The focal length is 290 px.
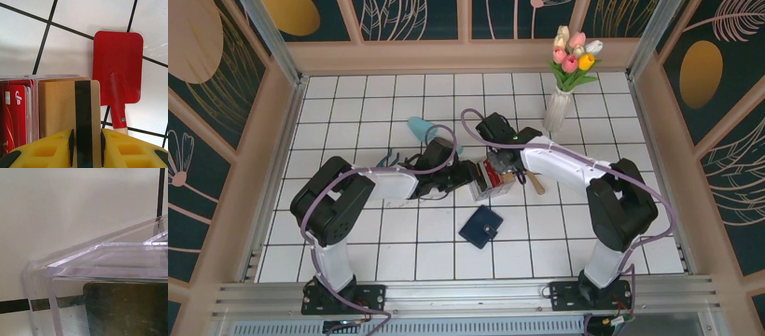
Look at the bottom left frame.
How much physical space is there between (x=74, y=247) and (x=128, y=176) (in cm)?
4.0

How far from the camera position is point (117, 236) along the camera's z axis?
0.12 metres

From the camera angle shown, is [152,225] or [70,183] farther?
[152,225]

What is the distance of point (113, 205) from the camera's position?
0.388 feet

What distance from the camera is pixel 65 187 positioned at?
0.337 ft

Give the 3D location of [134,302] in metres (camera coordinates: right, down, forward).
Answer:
(0.014, 0.014, 0.082)

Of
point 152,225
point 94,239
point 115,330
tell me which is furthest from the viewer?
point 152,225

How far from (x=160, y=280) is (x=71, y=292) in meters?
0.03

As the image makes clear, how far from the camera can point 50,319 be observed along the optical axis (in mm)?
104

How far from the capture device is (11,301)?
9.4 centimetres

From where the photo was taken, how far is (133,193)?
125 millimetres

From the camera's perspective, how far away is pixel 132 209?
125mm

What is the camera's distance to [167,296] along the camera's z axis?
0.08 meters

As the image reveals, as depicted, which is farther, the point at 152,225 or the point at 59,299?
the point at 152,225

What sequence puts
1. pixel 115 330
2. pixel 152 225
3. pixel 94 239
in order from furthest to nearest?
pixel 152 225, pixel 94 239, pixel 115 330

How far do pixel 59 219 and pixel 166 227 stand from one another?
0.185 ft

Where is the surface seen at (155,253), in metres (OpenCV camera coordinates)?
(0.024, 0.001, 0.097)

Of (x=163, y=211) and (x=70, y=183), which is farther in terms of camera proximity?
(x=163, y=211)

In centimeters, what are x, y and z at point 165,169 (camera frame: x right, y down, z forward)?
(3.9, -3.9, 13.7)

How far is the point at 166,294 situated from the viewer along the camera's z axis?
0.08m

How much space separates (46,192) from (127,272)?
38 mm
